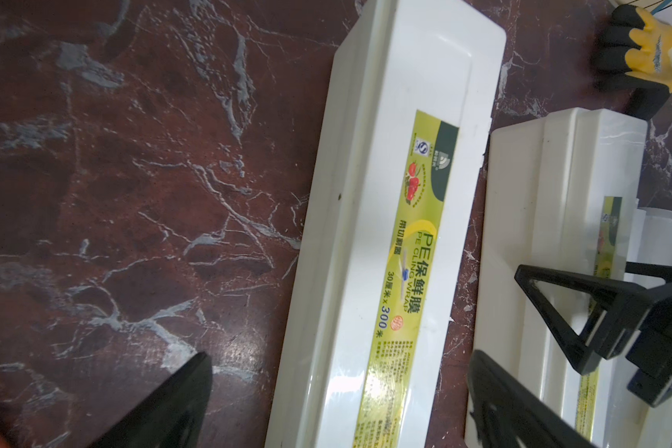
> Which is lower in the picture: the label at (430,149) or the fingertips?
The fingertips
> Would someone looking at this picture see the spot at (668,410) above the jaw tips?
Nope
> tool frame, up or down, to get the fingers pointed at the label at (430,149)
Up
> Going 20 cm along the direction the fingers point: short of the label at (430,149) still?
Nope
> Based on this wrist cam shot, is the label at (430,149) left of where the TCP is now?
Nope
